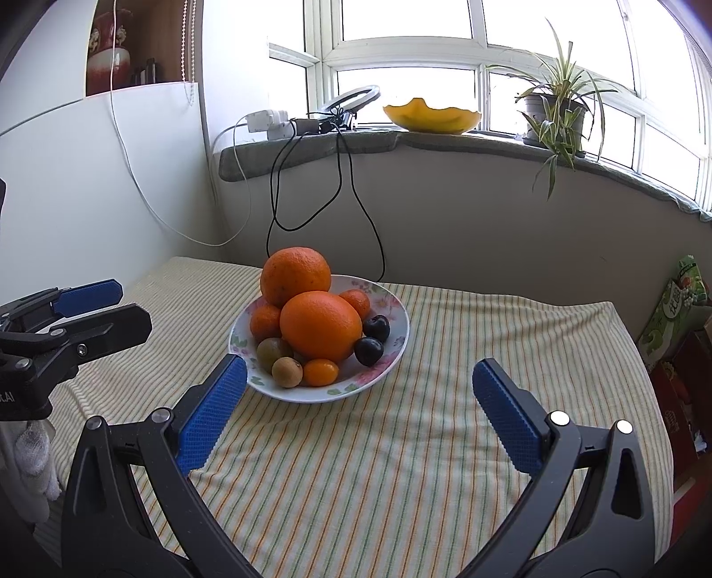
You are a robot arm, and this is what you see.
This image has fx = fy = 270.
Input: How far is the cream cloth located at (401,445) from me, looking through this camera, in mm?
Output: 181 mm
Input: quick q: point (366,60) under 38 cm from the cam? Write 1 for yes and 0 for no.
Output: 0
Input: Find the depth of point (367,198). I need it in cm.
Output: 50.6 cm
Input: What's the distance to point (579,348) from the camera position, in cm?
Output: 22.7 cm
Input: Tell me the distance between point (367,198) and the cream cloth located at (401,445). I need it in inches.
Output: 17.0 in
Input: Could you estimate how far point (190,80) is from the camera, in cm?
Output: 42.3 cm
